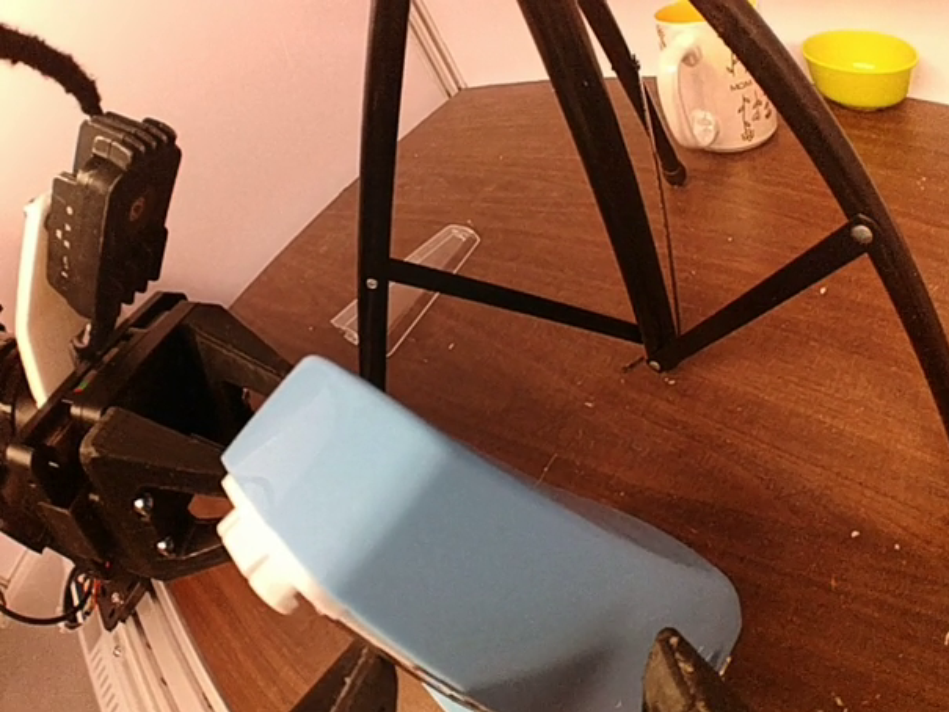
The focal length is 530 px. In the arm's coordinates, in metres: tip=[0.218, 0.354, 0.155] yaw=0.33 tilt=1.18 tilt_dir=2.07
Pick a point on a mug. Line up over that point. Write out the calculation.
Mug: pixel (716, 108)
Spot straight below the gripper: (518, 657)
Offset right in the image ≈ 0.137 m
Offset up in the image ≈ 0.372 m
Image right, in the arm's axes = (cos(yaw), sin(yaw)) = (cos(0.33), sin(0.33)) = (0.946, 0.324)
Image up, in the arm's axes = (-sin(yaw), cos(yaw)) = (-0.324, 0.946)
Move = offset right × image right + offset up × image up = 0.137 × (0.946, 0.324) + 0.372 × (-0.324, 0.946) = (0.009, 0.396) m
Target = tip + move = (0.218, 0.354) + (0.009, 0.396) = (0.227, 0.750) m
Distance to move = √(0.009² + 0.396²) = 0.396 m
Lined up before moving (within 0.02 m)? 0.396 ≥ 0.02, so no
